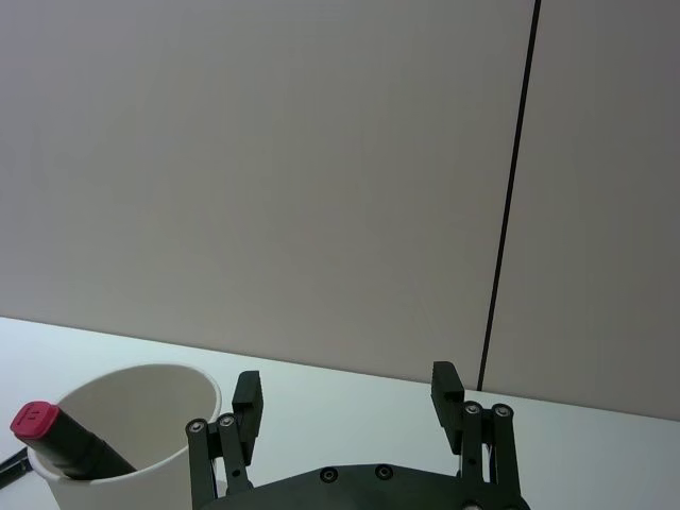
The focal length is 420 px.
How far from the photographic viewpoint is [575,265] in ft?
1.156

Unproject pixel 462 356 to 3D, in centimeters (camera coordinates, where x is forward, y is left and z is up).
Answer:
(41.2, -12.3, -10.0)

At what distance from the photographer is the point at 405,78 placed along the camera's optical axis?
1.095 ft

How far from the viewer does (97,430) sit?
24.1 centimetres

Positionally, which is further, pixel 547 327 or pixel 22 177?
pixel 22 177

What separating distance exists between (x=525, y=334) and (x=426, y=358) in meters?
0.097

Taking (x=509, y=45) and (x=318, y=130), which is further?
(x=318, y=130)

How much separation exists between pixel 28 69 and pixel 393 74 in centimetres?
36.7

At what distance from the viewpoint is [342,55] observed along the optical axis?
340 mm

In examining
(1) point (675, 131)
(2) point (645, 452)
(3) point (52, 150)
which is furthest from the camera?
(3) point (52, 150)

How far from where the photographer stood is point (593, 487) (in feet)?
1.053

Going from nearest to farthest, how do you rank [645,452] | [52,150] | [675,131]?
[675,131] → [645,452] → [52,150]

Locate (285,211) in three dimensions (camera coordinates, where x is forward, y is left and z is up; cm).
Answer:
(40.3, 5.0, 4.2)

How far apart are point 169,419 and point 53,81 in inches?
14.28

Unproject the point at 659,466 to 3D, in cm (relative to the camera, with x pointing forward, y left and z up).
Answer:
(33.6, -26.0, -17.1)

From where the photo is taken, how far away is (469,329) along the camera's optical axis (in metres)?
0.399

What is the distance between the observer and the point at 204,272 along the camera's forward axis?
17.80 inches

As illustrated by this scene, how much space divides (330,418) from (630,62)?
1.208ft

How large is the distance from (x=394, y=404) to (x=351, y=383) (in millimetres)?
50

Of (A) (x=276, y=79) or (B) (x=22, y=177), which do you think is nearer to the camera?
(A) (x=276, y=79)

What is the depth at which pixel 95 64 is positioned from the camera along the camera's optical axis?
0.397 meters

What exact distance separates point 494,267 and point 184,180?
0.309 metres

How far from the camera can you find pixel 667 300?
0.344 metres
